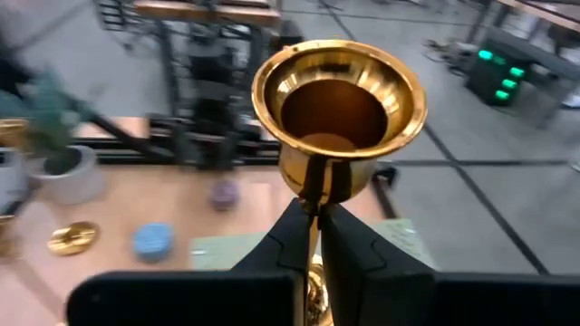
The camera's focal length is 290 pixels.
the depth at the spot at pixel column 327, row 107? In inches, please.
3.8 in
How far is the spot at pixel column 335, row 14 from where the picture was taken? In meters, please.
4.774 m
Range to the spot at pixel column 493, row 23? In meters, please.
3.232 m
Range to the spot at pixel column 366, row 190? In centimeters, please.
67.8 cm
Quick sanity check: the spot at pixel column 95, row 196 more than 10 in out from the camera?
Yes
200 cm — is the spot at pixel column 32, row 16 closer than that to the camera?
No
